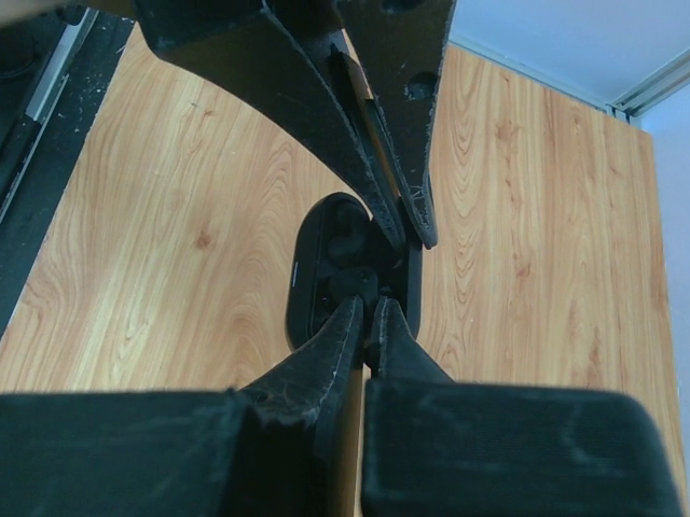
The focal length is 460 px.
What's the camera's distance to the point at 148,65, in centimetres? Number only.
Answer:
45.5
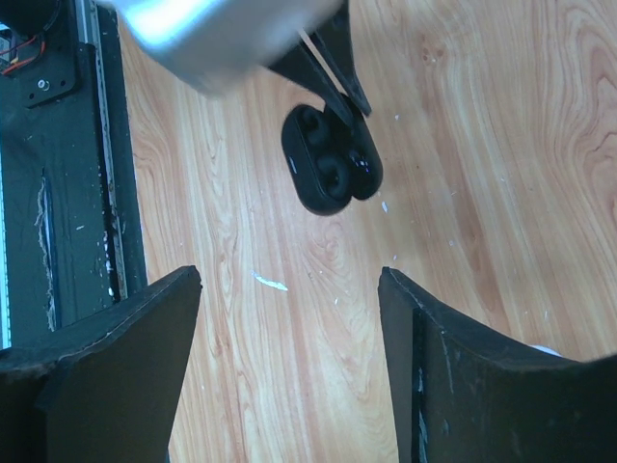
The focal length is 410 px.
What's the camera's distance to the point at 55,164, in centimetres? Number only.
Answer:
40.2
